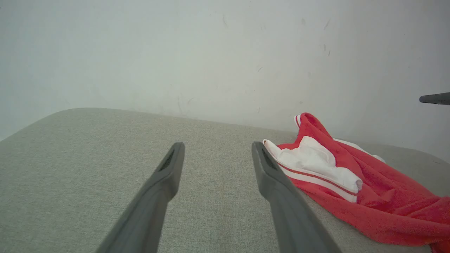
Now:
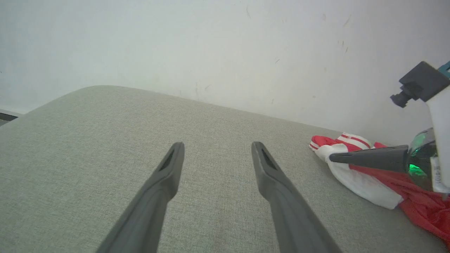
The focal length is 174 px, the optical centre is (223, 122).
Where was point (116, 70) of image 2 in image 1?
[90, 89]
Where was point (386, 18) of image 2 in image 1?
[365, 18]
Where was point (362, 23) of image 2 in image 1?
[342, 25]
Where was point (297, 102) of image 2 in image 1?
[284, 109]
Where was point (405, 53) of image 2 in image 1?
[387, 52]
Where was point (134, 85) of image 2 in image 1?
[111, 104]
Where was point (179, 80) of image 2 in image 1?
[159, 96]
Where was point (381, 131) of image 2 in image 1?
[371, 132]
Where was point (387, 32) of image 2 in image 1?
[368, 33]
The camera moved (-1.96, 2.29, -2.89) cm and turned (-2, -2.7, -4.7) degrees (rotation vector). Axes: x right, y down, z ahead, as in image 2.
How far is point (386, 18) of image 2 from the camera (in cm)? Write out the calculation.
In image 1: (365, 18)
Lens distortion: too large to triangulate
Estimated depth ≈ 42.5 cm
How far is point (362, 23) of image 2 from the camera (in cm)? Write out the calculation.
In image 1: (342, 25)
Lens distortion: too large to triangulate
Estimated depth ≈ 43.9 cm
